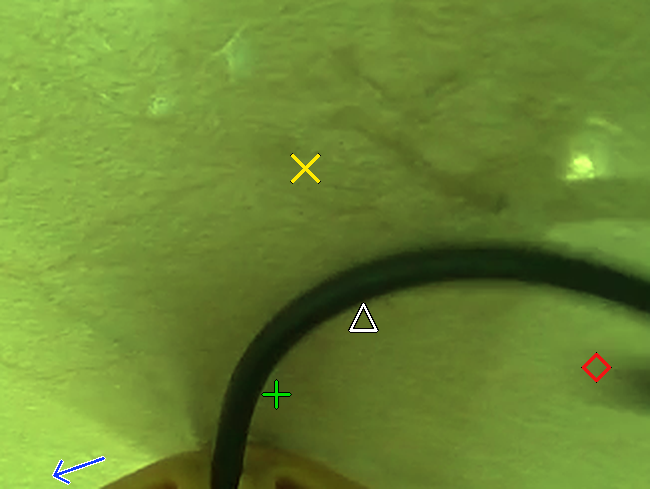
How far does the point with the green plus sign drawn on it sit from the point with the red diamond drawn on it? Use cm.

roughly 3.1 cm

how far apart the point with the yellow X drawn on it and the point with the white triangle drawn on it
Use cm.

roughly 1.7 cm

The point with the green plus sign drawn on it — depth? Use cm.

roughly 8.3 cm

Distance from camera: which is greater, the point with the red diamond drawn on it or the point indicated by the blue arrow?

the point indicated by the blue arrow

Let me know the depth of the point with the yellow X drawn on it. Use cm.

roughly 6.2 cm

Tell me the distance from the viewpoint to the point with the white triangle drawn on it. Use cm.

roughly 7.3 cm

